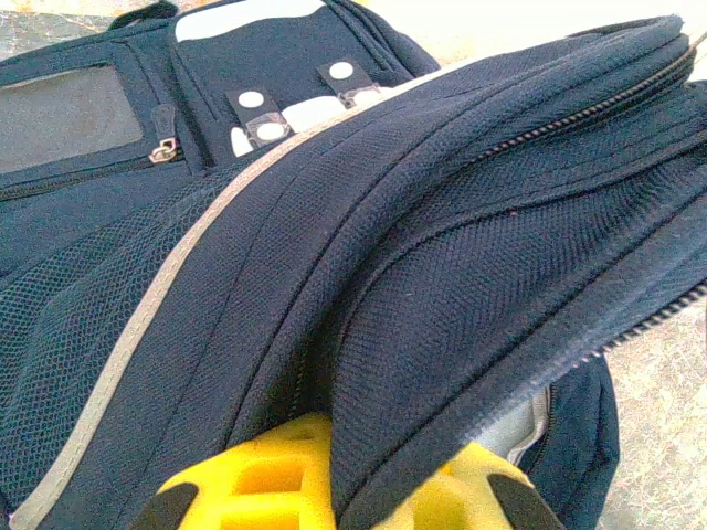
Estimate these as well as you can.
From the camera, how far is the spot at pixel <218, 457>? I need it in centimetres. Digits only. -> 6.9
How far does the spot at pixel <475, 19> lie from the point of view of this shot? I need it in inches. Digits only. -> 18.9
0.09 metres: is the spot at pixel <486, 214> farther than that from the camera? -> no
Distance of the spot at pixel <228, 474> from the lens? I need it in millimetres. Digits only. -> 64
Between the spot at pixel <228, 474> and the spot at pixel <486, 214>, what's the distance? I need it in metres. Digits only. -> 0.056
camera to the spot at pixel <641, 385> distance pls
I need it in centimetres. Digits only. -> 34.8
